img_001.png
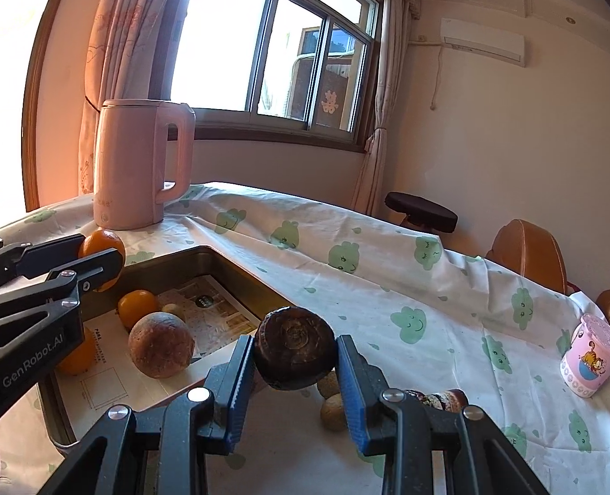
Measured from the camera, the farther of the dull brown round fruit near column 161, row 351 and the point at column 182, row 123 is the point at column 182, row 123.
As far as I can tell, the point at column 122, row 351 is 17.7 centimeters from the camera.
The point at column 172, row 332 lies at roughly 16.2 centimeters from the camera.
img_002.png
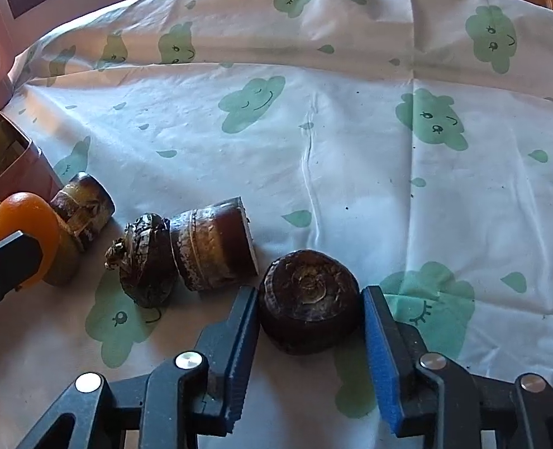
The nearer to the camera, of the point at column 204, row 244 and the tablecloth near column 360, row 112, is the point at column 204, row 244.
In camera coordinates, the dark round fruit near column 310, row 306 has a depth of 10.9 centimeters.
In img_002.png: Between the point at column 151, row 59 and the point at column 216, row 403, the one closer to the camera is the point at column 216, row 403.
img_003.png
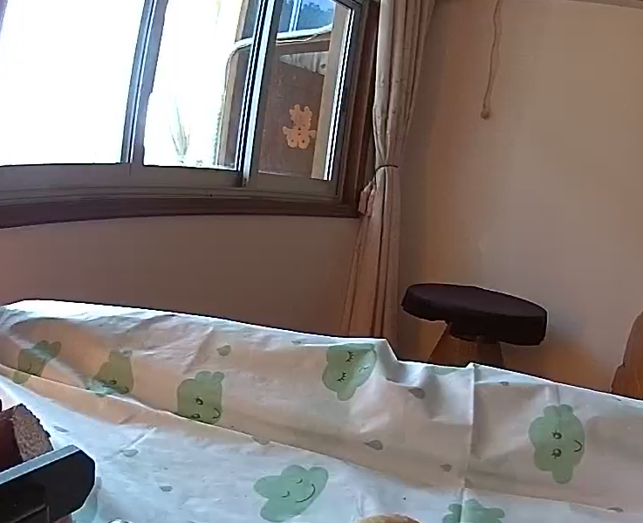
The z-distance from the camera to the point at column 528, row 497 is 32.8 centimeters.
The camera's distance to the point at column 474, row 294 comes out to 221.4 centimeters.
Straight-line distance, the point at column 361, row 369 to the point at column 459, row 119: 234.9 centimeters.
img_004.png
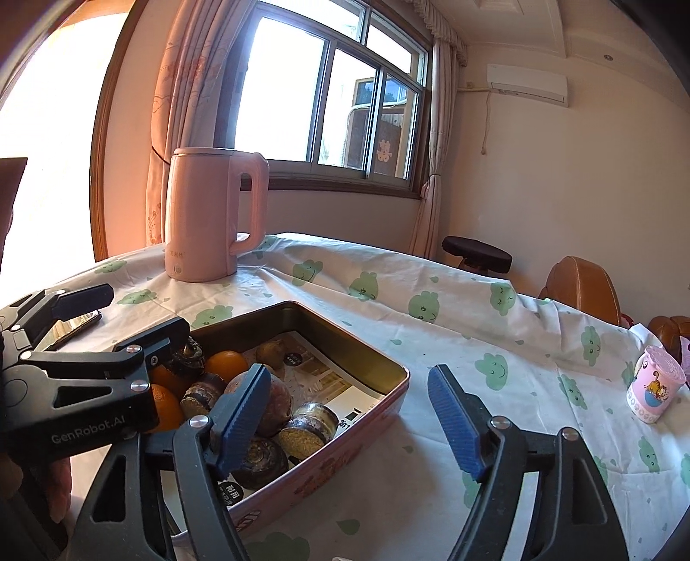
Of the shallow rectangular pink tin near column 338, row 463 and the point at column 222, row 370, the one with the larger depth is the point at column 222, row 370.
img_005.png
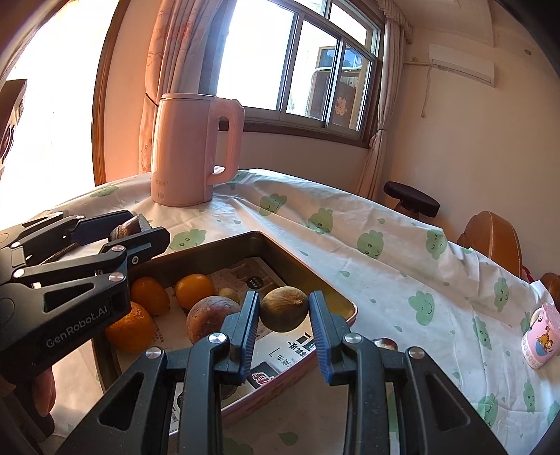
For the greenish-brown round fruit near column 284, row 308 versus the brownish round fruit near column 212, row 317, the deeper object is the brownish round fruit.
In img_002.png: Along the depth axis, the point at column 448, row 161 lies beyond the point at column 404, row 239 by 2.8 centimeters.
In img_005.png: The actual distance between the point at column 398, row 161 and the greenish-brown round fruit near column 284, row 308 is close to 253.9 centimeters.
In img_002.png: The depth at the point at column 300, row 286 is 11.3 centimeters.
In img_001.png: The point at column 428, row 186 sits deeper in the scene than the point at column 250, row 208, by 182.1 centimeters.
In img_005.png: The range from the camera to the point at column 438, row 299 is 25.0 centimeters.
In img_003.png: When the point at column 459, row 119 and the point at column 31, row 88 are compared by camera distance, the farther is the point at column 459, row 119.
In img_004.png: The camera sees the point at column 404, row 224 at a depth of 214.8 centimeters.
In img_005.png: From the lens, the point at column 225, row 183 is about 44.6 centimeters away.
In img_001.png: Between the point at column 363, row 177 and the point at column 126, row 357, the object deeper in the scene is the point at column 363, row 177.
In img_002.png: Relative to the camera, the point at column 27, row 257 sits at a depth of 10.5 centimeters.
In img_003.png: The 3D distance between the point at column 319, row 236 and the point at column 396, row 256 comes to 41.0 centimeters.
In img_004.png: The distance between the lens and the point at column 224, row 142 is 90.7 centimeters.
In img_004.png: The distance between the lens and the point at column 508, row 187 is 189.6 centimeters.
